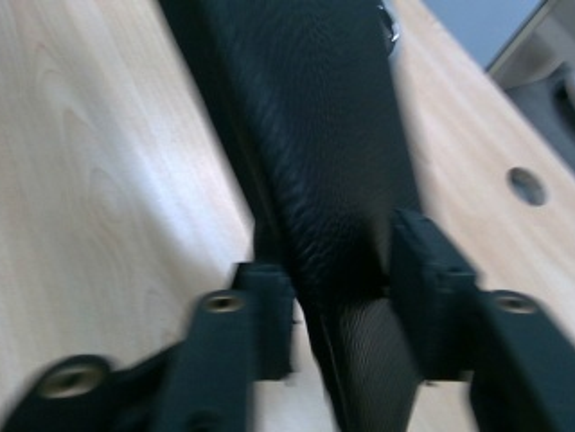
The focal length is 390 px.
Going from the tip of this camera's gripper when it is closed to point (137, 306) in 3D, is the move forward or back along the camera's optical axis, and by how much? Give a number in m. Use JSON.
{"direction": "forward", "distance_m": 0.129}

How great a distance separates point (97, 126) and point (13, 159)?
58 mm

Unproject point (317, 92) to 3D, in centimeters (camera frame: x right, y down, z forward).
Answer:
(0.8, -3.2, 10.0)

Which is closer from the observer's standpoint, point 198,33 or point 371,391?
point 198,33

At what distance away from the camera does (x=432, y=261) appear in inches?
3.14

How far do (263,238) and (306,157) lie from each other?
0.075ft

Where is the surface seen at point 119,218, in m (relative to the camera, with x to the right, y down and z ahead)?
(-0.111, 0.002, 0.265)

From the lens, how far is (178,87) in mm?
336

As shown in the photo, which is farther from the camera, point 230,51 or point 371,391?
point 371,391

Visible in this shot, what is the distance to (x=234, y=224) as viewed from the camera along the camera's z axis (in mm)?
285

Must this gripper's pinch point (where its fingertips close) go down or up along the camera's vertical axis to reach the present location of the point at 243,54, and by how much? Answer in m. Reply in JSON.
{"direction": "up", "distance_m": 0.042}

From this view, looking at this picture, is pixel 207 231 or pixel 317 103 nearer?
pixel 317 103

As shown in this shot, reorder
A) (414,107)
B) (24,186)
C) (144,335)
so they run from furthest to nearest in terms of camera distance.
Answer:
(414,107) → (24,186) → (144,335)

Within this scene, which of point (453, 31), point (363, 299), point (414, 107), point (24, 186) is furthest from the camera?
point (453, 31)

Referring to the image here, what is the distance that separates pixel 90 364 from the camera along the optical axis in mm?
62

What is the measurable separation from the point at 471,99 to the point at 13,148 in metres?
0.446

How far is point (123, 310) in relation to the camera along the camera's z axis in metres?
0.237

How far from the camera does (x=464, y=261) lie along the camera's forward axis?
0.261 feet

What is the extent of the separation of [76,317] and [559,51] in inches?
57.15

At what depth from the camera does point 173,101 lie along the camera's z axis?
32.7 centimetres

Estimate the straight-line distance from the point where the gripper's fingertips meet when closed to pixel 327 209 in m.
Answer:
0.014

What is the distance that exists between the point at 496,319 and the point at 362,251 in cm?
5.3

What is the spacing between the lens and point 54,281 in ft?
0.773

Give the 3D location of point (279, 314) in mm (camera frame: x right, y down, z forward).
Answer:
(-2, 20, 81)

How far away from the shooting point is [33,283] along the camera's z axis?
0.761 ft

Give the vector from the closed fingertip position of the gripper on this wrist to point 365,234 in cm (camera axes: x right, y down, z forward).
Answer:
(0.8, -0.1, 0.5)

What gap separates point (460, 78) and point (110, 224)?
42.1 centimetres
